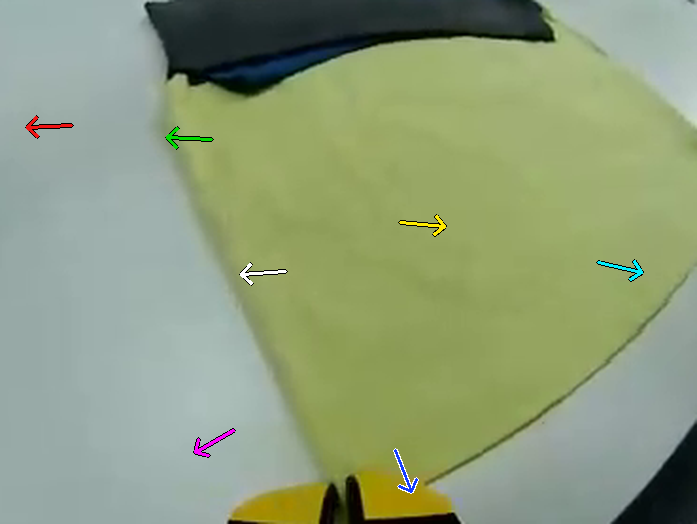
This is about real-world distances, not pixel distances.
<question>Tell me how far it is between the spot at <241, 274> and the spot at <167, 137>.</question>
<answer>10.0 centimetres</answer>
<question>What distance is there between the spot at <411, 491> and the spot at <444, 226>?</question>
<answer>10.8 centimetres</answer>
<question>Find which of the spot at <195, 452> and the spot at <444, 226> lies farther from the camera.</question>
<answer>The spot at <444, 226></answer>
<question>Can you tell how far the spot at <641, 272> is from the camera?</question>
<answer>16.0 centimetres</answer>
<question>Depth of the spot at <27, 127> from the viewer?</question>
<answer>20.9 centimetres</answer>
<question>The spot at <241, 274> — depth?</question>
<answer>15.2 centimetres</answer>
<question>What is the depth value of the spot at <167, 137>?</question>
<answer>19.2 centimetres</answer>
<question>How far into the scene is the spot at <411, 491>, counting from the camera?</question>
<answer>9.2 centimetres</answer>
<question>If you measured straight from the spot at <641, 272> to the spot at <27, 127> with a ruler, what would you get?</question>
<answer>39.3 centimetres</answer>
